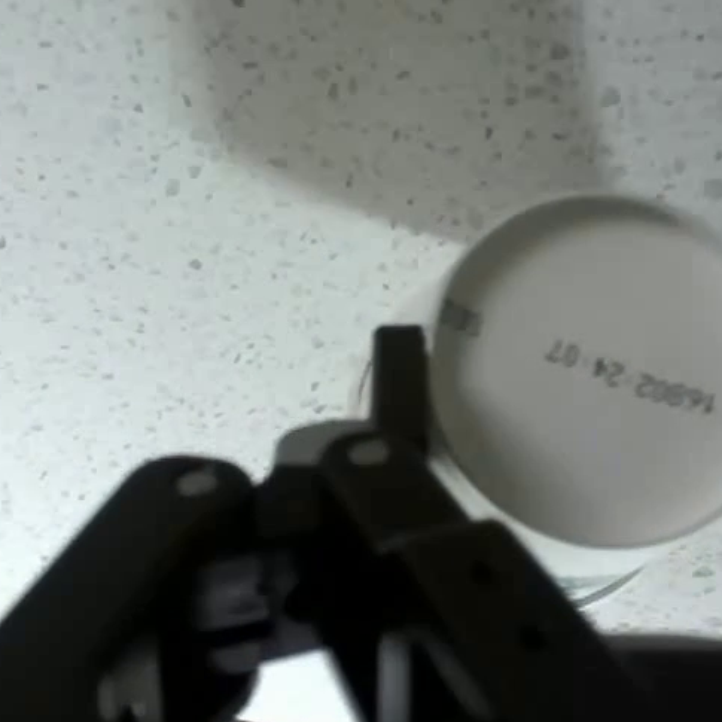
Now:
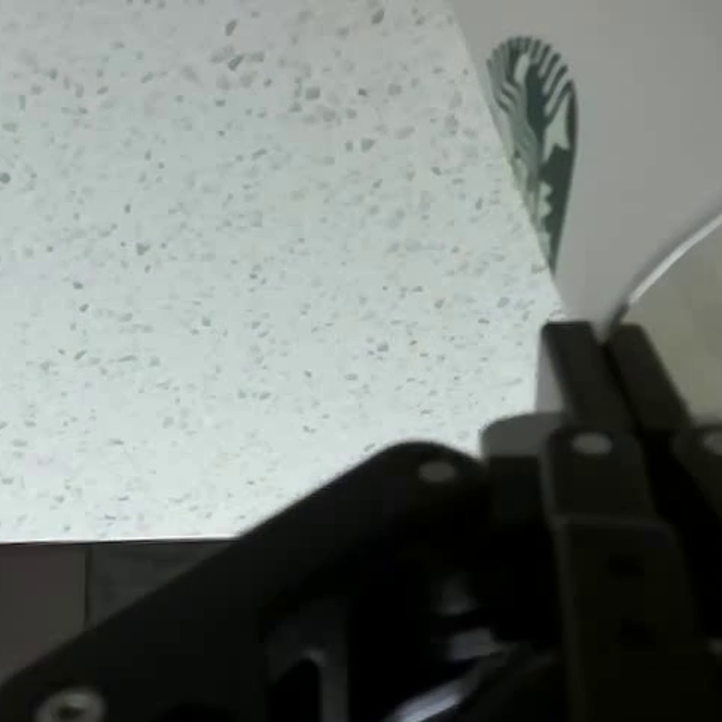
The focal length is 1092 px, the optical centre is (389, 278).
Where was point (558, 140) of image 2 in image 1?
hidden
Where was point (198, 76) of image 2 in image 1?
[290, 413]
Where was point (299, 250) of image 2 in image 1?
hidden
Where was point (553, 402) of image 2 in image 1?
on the gripper
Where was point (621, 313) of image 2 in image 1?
moved
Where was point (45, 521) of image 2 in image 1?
hidden
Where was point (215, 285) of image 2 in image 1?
hidden
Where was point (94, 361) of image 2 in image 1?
hidden
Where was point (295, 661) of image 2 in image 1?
on the gripper
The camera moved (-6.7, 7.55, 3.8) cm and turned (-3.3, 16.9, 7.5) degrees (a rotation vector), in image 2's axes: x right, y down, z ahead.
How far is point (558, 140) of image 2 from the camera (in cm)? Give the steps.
Match in image 1: hidden, so can't triangulate
Estimated depth ≈ 17.3 cm
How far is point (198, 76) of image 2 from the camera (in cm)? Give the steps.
Match in image 1: (290, 413)
Lens distortion: small
Without the rotation = (290, 413) rotated by (3.3, -16.9, -7.5) degrees = (-35, 391)
Disparity in y = 391 - 76 = 315 px
Pixels from centre = 391 - 278 = 113 px
Depth = (focal length * move down - pixels from centre * move ahead) / disparity = (1092 * 7.55 - 113 * 3.8) / 315 = (8244.6 - 429.4) / 315 = 7815.2 / 315 = 24.8 cm
